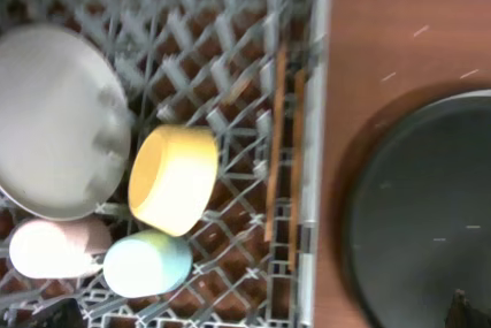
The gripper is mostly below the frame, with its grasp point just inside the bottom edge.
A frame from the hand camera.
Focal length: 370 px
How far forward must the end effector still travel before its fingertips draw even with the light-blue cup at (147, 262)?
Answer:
0.215 m
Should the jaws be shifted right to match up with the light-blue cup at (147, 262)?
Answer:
no
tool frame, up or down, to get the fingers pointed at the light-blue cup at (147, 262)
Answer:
down
